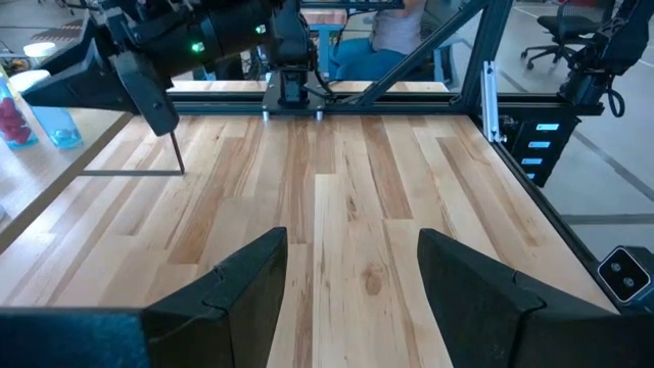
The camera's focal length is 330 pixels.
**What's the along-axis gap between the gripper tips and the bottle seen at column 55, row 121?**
The bottle seen at column 55, row 121 lies ahead of the gripper tips, along the gripper axis, by 190 mm.

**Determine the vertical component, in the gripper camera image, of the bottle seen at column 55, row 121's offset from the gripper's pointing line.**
Viewed through the wrist-mounted camera, the bottle seen at column 55, row 121 is displaced vertically from the gripper's boresight by 12 mm up.

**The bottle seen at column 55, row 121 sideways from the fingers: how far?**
I need to move sideways to line up with the bottle seen at column 55, row 121, and the move is 249 mm left.

